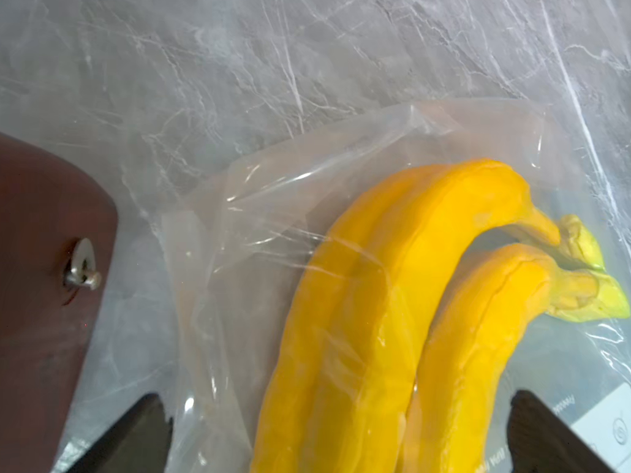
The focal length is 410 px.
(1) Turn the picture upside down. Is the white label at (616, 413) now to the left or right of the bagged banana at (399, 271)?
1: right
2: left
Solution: 2
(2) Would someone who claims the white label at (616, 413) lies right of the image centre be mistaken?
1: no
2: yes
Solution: 1
